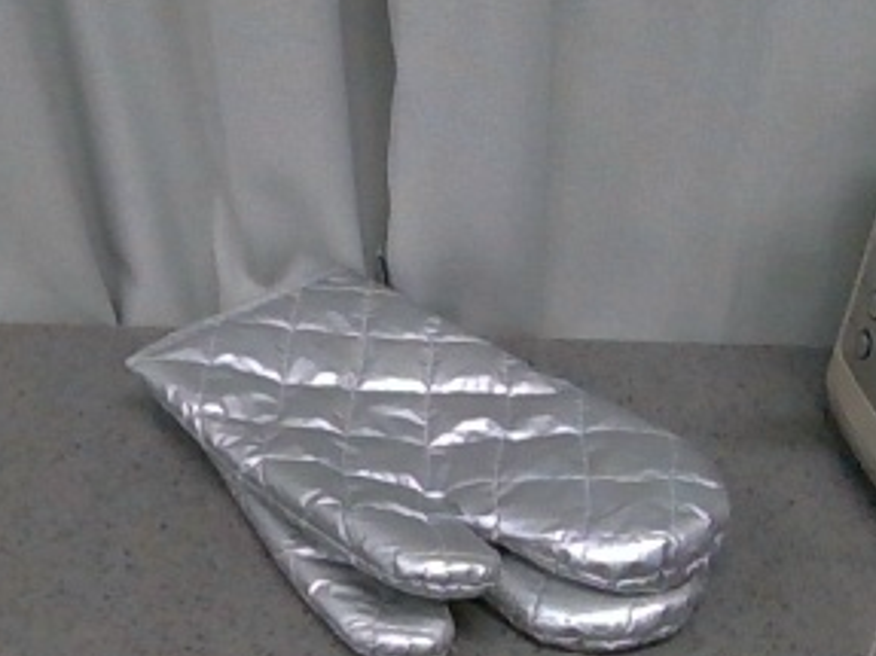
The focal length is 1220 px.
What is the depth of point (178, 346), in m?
0.607
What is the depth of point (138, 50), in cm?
62.6
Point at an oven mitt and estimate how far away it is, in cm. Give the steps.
Pixel: (404, 450)
Edge pixels: (161, 341), (688, 611)
Span in pixels = sqrt((688 - 161)^2 + (611 - 341)^2) = 592 px
Physical span ≈ 27.8 cm
Distance = focal length * physical span / span in pixels = 1220 * 27.8 / 592 = 57.3 cm
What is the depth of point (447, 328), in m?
0.623
